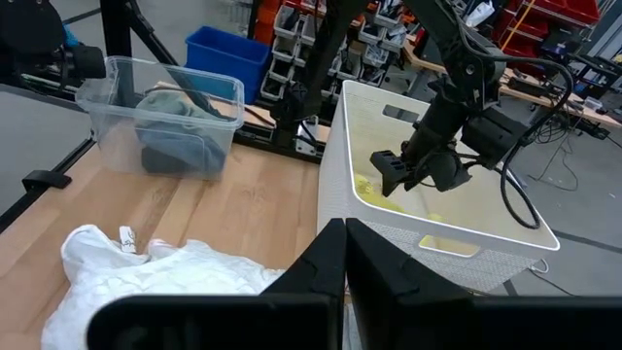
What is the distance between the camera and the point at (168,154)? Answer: Around 57.8 cm
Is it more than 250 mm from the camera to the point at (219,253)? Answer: Yes
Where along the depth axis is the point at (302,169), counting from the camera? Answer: Around 75.7 cm
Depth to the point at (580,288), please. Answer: Around 205.0 cm
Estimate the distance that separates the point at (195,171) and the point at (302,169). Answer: Around 24.9 cm
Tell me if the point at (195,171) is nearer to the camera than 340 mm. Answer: No
